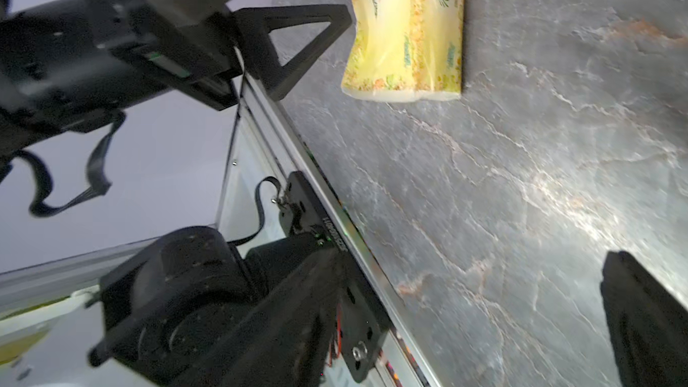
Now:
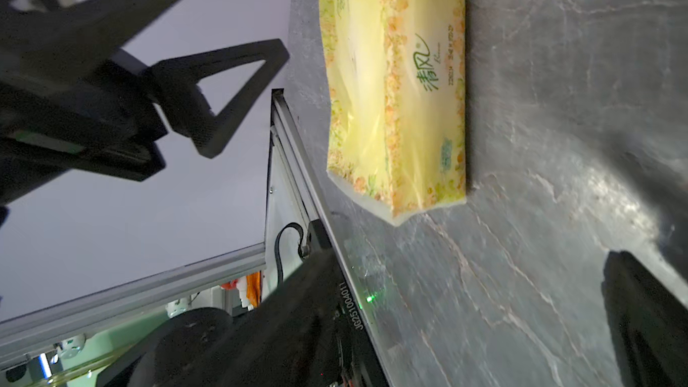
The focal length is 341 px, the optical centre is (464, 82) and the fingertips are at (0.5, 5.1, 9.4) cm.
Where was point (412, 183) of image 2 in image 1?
[428, 69]
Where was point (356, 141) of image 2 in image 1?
[372, 59]
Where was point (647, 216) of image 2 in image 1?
[583, 66]
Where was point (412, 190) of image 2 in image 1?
[428, 74]
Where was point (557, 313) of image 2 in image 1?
[527, 151]
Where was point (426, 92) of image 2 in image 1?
[441, 7]
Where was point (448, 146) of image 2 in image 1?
[452, 50]
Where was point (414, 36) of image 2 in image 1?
out of view
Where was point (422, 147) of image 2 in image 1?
[436, 44]
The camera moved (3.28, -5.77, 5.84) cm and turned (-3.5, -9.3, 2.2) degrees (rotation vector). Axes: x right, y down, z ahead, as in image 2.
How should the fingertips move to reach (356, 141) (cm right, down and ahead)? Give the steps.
Same point in image 1: (372, 59)
Lens distortion: small
Corrected for the turn = (372, 59) rotated by (3.5, 9.3, -2.2) degrees = (428, 41)
Disparity in y = 41 - 141 = -100 px
Pixels from centre = 41 - 82 = -41 px
Depth = (focal length * move down - pixels from centre * move ahead) / disparity = (341 * (-5.77) - (-41) * 5.84) / (-100) = (-1967.57 - (-239.44)) / (-100) = -1728.13 / (-100) = 17.3 cm
Right of the camera: about -5.5 cm
Down from the camera: about 2.8 cm
Offset = (right, down, depth) - fingertips = (-5.5, 2.8, 17.3) - (0.5, 5.1, 9.4) = (-6.0, -2.3, 7.9) cm
Between the fingers? no
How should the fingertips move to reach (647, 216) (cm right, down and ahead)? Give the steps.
Same point in image 1: (583, 66)
Lens distortion: small
Corrected for the turn = (583, 66) rotated by (3.5, 9.3, -2.2) degrees = (649, 37)
Disparity in y = 37 - 216 = -179 px
Pixels from centre = 37 - 82 = -45 px
Depth = (focal length * move down - pixels from centre * move ahead) / disparity = (341 * (-5.77) - (-45) * 5.84) / (-179) = (-1967.57 - (-262.8)) / (-179) = -1704.77 / (-179) = 9.5 cm
Right of the camera: about 5.1 cm
Down from the camera: about 3.5 cm
Offset = (right, down, depth) - fingertips = (5.1, 3.5, 9.5) - (0.5, 5.1, 9.4) = (4.6, -1.6, 0.1) cm
Between the fingers? maybe
